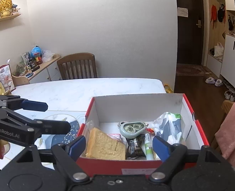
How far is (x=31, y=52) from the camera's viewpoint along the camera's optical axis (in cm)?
124.0

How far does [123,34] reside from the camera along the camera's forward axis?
3.960ft

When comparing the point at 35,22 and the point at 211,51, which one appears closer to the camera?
the point at 35,22

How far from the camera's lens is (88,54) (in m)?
1.267

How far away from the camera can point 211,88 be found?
73.73 inches

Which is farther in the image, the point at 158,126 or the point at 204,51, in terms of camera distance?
the point at 204,51

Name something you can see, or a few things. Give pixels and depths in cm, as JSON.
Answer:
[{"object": "marble-topped dining table", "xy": [86, 90], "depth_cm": 66.2}]

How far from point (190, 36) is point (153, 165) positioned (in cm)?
299.9

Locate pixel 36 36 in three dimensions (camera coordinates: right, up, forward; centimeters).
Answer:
(-96.2, 72.9, 125.9)

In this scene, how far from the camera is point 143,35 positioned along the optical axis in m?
1.194

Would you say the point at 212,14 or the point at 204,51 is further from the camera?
the point at 204,51

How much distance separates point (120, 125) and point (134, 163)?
0.165 meters

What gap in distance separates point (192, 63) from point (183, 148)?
10.582 ft

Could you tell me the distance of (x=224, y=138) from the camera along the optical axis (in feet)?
1.346

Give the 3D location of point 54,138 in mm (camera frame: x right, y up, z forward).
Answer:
(-221, -145, 405)

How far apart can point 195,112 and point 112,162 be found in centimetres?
159.2

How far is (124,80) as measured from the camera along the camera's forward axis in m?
0.696

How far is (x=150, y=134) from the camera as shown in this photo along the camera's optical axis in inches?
14.27
